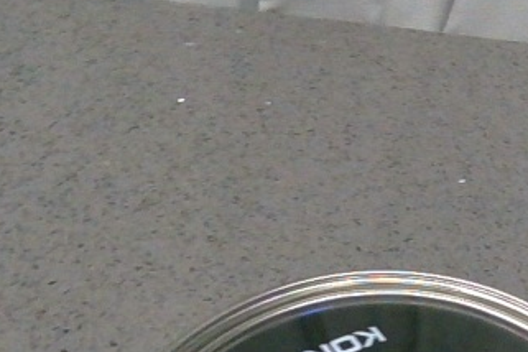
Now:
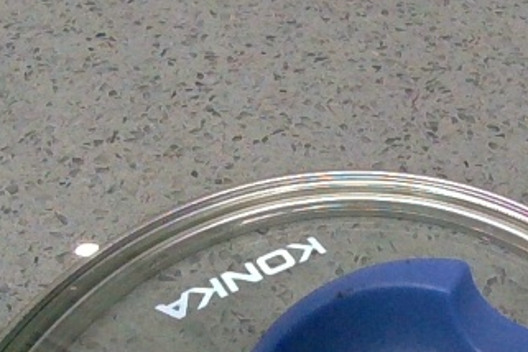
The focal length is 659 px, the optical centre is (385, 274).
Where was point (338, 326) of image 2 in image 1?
moved
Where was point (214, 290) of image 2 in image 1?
moved
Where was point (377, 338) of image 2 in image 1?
moved
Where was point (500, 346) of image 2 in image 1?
moved
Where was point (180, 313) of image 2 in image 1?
moved
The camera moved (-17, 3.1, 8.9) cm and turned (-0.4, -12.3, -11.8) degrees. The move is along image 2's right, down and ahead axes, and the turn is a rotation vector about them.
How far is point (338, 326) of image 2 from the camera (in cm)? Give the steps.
Match in image 1: it moved, so can't triangulate
Depth by eye ≈ 8.4 cm
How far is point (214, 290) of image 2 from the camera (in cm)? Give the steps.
Match in image 1: it moved, so can't triangulate
Depth by eye ≈ 14.2 cm
